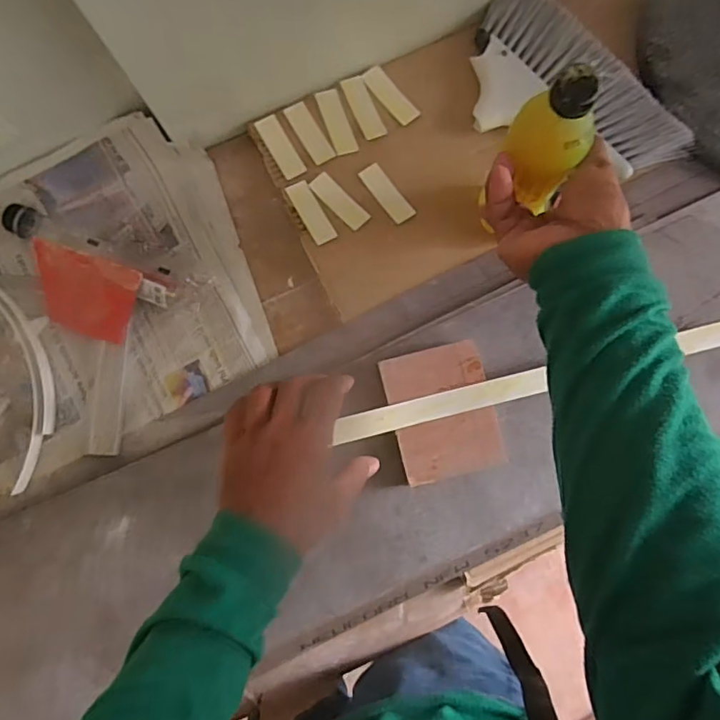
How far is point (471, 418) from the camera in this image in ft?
1.61

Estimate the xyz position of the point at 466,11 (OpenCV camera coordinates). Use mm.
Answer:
(108, -355, 557)

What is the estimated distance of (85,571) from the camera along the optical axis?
51.5 centimetres

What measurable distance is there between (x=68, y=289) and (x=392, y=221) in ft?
1.04

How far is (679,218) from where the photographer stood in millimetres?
546

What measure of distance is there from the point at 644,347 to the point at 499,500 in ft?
0.79

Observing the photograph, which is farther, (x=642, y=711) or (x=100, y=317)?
(x=100, y=317)

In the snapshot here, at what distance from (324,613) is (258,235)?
375 mm

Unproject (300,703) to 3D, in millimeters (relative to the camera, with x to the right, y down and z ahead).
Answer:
(-62, 357, 568)

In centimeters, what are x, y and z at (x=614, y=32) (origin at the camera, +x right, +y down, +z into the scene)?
(26.4, -33.9, 56.6)

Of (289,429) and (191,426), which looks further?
(191,426)

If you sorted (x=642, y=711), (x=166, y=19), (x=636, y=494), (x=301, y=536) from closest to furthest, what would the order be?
(x=642, y=711)
(x=636, y=494)
(x=301, y=536)
(x=166, y=19)

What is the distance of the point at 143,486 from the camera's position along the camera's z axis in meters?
0.53

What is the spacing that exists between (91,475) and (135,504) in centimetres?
5.2

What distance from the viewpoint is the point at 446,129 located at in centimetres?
55.8

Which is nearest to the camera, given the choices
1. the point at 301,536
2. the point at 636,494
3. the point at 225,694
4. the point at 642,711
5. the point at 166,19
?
the point at 642,711

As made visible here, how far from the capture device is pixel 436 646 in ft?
1.90

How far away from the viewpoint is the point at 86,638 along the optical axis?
505mm

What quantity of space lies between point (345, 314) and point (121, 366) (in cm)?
22.6

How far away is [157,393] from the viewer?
540 mm

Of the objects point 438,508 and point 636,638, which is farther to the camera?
point 438,508

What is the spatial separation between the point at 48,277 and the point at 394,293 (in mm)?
331

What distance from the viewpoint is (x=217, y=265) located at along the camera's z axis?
55.2cm
